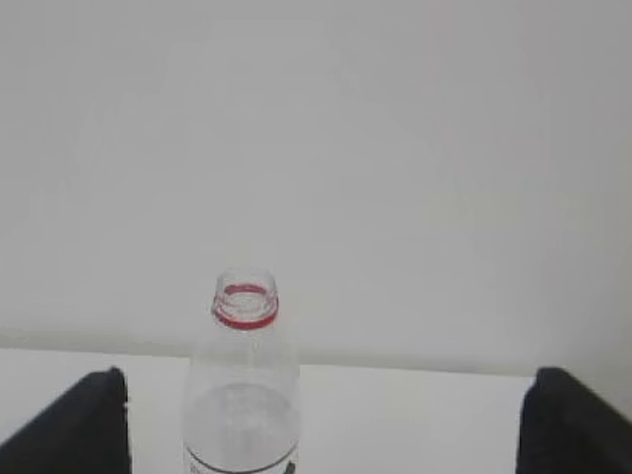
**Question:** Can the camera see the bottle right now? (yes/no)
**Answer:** yes

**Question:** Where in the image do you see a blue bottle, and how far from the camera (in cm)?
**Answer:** The camera can't see the blue bottle from here.

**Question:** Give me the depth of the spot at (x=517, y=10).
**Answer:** approximately 49.2 cm

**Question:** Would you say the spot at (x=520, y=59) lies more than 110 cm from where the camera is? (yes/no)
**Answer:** no

